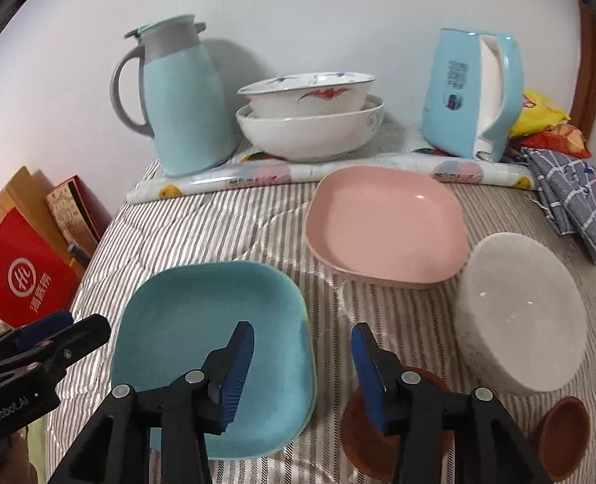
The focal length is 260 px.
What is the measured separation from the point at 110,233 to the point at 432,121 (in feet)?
1.61

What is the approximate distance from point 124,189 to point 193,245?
0.42m

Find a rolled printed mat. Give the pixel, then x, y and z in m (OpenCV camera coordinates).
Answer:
(281, 176), at (-0.019, -0.075, 0.284)

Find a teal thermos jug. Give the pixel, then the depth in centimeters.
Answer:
(181, 101), 27.0 centimeters

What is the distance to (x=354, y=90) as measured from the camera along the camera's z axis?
0.782 feet

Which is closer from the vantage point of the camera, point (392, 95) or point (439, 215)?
point (439, 215)

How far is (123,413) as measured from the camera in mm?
50

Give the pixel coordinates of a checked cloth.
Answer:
(580, 205)

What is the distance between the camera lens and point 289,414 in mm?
131

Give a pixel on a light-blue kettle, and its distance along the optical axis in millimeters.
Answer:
[472,93], 231 millimeters

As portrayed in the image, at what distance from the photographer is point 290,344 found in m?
0.16

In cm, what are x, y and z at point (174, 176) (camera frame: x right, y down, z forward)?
(-18.5, -10.1, 34.4)

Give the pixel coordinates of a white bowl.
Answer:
[522, 313]

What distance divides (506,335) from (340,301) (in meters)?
0.15

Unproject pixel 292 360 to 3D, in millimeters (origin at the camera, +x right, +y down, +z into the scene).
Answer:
(-4, 78, 155)

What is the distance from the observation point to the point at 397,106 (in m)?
0.39

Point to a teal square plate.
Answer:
[211,346]

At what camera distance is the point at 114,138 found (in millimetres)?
407

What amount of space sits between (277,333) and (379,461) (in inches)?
4.38

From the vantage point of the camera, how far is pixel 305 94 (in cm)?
23.1

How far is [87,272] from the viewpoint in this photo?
0.25 meters

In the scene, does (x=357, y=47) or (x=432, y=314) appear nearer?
(x=432, y=314)

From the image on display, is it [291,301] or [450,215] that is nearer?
[291,301]
